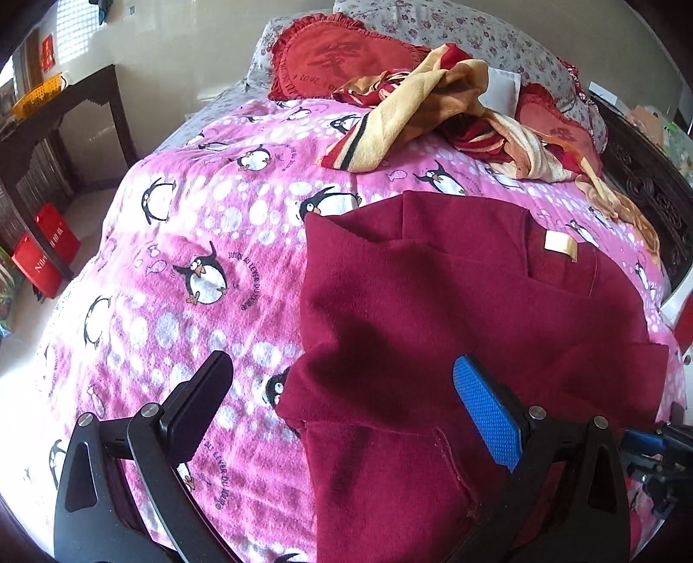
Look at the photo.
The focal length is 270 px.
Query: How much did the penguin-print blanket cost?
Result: Can't tell from the photo.
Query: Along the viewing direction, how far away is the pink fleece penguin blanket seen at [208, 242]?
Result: approximately 20.3 cm
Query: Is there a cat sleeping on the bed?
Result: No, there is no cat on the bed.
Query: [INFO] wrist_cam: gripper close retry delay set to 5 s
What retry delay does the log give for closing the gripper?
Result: 5 s
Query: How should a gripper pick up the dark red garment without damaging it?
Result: Pinch a fold gently and lift slowly.
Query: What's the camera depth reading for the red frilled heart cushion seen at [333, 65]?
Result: approximately 47.9 cm
